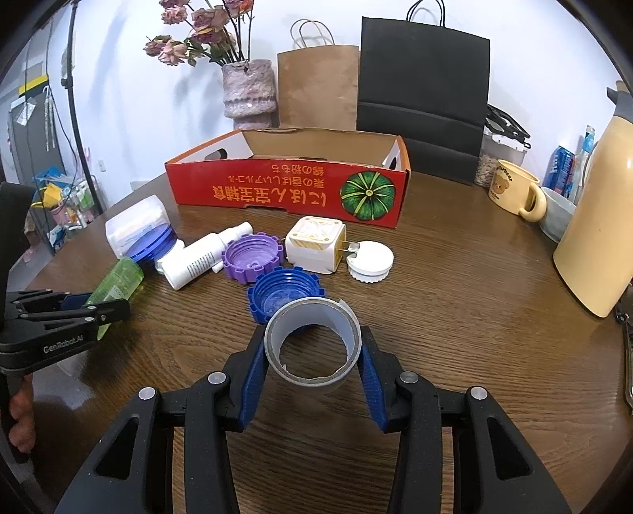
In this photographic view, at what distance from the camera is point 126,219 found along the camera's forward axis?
228 mm

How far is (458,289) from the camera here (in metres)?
0.19

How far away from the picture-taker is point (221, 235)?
0.703 feet

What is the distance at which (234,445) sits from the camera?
0.10 meters

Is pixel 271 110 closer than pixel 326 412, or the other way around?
pixel 326 412

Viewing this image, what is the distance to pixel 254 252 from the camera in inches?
8.26

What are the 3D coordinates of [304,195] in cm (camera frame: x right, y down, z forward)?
(-1.0, -8.1, 26.4)

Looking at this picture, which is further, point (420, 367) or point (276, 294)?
point (276, 294)

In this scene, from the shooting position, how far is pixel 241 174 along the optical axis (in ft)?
0.86

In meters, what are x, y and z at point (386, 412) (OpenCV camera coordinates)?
(0.023, 0.044, 0.063)

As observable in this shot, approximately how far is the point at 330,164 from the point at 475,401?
9.03 inches

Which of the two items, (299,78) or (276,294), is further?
(299,78)

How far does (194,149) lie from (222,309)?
29.6 cm

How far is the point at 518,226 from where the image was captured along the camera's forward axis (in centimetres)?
28.3

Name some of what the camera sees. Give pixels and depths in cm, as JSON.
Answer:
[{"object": "tape roll", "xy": [312, 348], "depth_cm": 15.5}, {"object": "bottle", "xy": [118, 279], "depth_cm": 16.4}, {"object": "box", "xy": [289, 190], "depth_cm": 26.3}]

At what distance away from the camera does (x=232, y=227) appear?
27.0 cm

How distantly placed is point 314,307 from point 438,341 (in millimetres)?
102

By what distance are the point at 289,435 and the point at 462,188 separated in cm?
46.0
